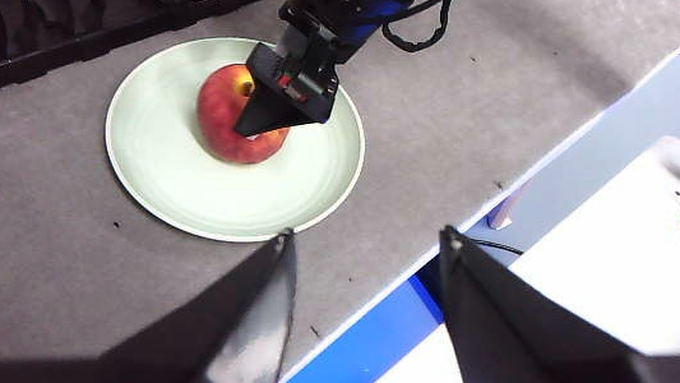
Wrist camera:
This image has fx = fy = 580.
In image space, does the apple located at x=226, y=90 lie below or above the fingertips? Above
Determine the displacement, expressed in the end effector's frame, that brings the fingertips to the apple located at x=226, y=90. Left 10.4 cm / down 5.0 cm / forward 29.5 cm
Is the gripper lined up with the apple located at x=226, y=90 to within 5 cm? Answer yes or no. No
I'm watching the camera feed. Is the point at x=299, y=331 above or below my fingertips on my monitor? Below
